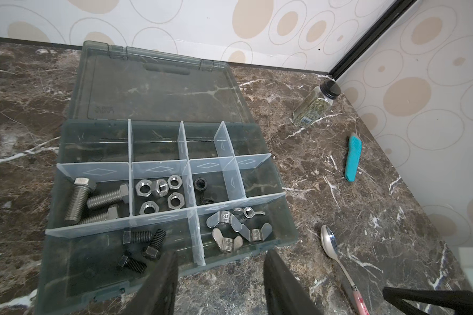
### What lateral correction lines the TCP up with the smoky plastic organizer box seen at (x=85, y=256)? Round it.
Left: 16 centimetres

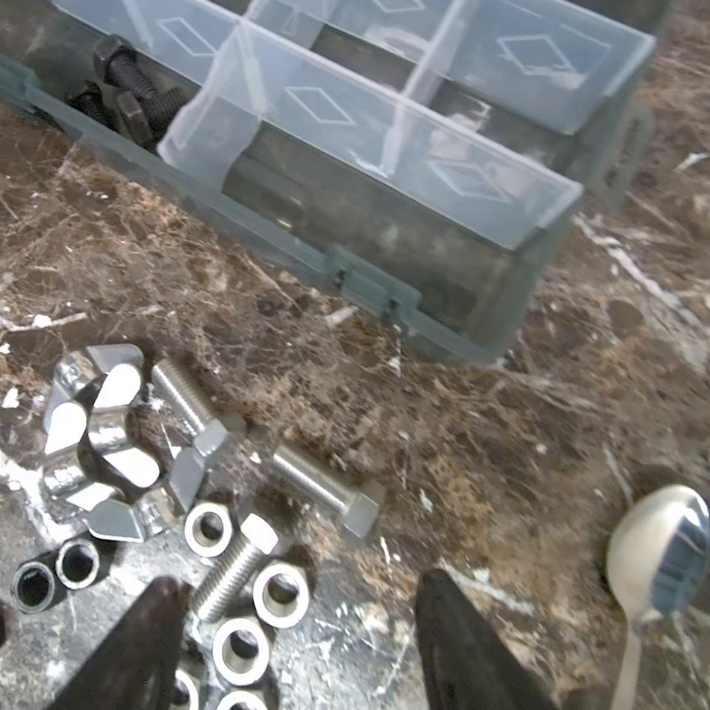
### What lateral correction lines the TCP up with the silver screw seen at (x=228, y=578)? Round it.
Left: 3 centimetres

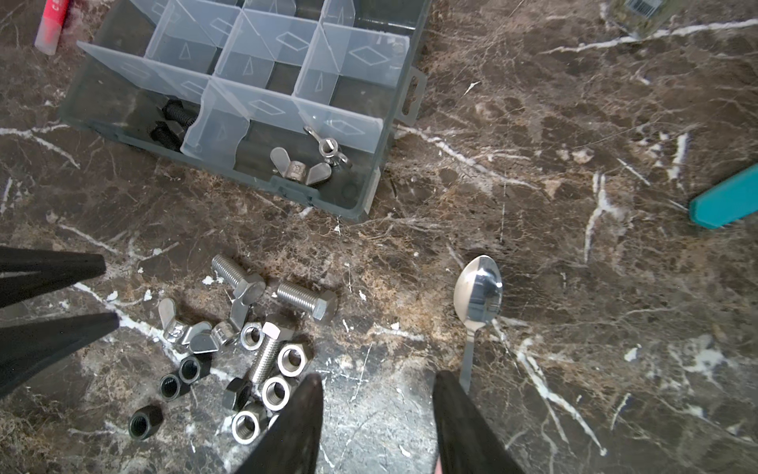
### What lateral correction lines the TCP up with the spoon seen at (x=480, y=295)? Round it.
Right: 8 centimetres

